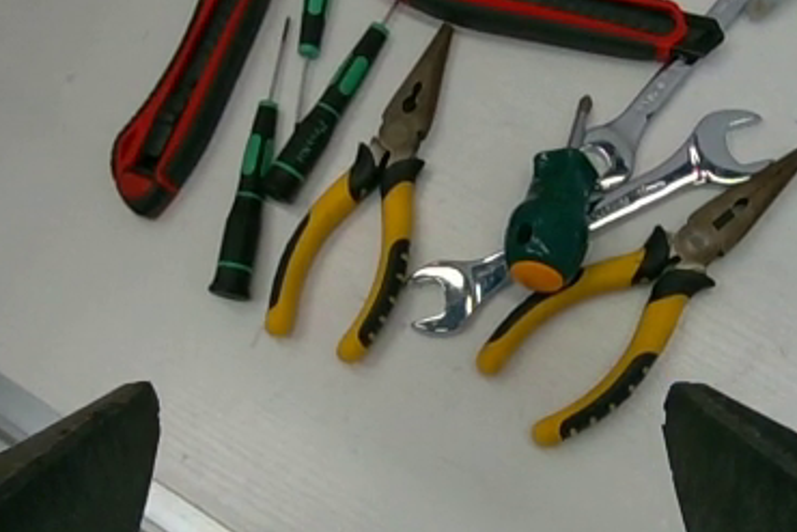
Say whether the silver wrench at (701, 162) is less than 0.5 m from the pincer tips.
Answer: yep
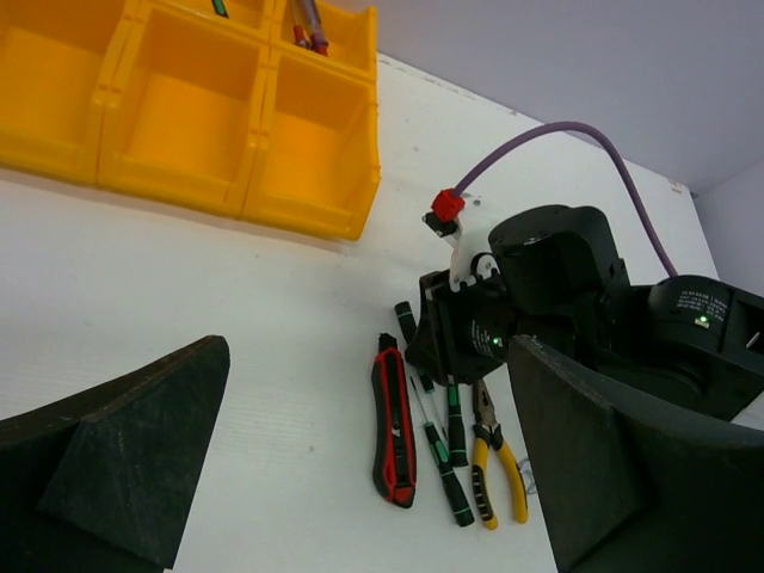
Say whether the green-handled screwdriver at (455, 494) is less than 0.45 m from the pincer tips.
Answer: yep
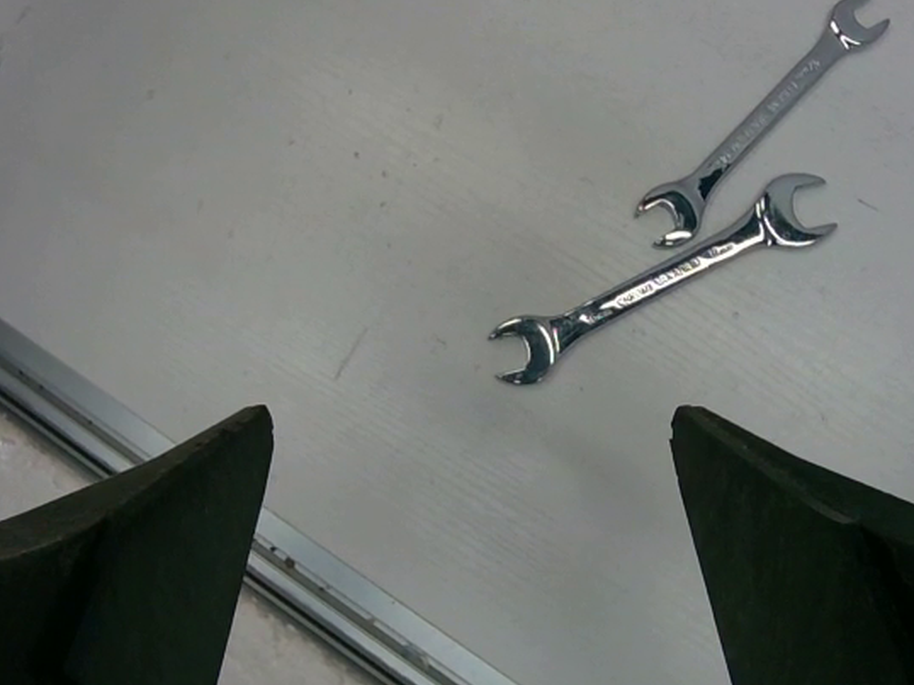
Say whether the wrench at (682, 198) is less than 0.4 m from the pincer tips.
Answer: yep
